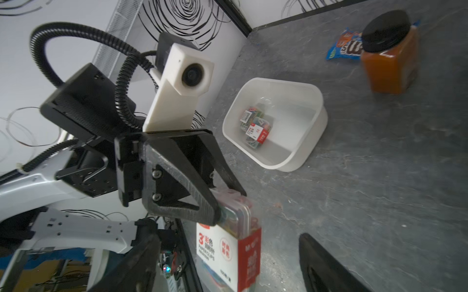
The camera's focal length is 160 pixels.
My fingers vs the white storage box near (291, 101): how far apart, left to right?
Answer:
Right: 0.143 m
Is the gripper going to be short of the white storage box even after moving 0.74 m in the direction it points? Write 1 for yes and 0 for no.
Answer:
0
